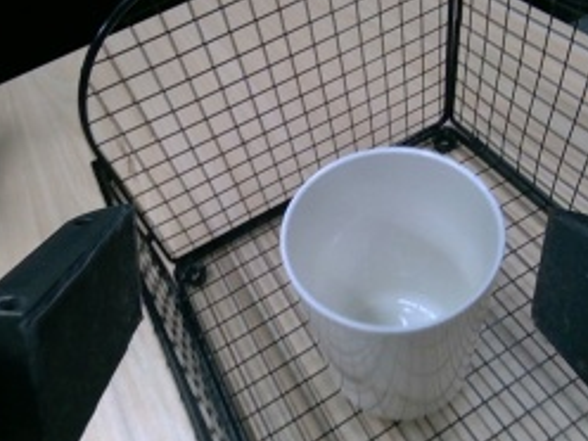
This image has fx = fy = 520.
| the white cup at [394, 271] z-depth (mm) | 242 |
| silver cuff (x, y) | Can't see any silver cuff |
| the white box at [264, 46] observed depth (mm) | White box not visible |
| the spot at pixel [15, 155] camera distance (mm) | 406 |
| farthest of the spot at pixel [323, 292] and the spot at pixel [290, 380] | spot at pixel [290, 380] |
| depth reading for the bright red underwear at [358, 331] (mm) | No bright red underwear in view |
